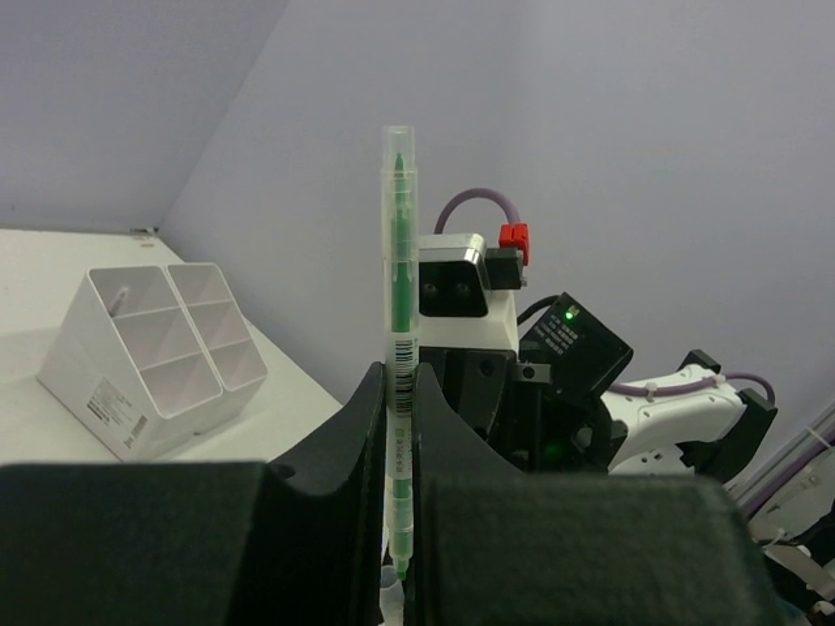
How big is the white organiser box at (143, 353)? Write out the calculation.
Actual span ≈ 21.5 cm
Endpoints: (56, 397), (237, 306)
Span in pixels = √((237 − 56)² + (397 − 306)²) = 203 px
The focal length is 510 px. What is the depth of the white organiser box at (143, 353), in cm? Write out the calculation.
Distance from the camera = focal length × actual span ÷ span in pixels = 510 × 21.5 ÷ 203 = 54.0 cm
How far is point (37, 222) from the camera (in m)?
0.73
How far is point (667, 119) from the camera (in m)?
0.71
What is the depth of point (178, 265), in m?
0.58
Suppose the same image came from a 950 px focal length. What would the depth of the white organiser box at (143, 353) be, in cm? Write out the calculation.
Distance from the camera = focal length × actual span ÷ span in pixels = 950 × 21.5 ÷ 203 = 100.6 cm
